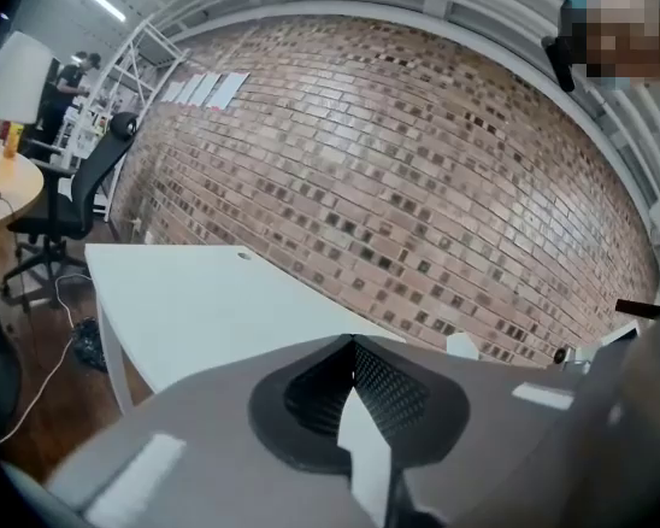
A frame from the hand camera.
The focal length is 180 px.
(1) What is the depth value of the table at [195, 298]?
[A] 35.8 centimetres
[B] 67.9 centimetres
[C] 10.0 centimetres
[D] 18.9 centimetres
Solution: A
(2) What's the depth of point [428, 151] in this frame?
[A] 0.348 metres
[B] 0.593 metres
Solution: B
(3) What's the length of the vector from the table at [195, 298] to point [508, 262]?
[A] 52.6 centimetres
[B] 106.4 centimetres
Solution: B
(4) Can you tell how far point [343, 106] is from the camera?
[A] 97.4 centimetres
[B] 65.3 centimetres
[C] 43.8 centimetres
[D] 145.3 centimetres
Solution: B
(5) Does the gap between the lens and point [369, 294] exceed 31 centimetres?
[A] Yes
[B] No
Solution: A
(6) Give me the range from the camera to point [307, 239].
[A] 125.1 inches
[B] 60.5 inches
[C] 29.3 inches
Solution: C
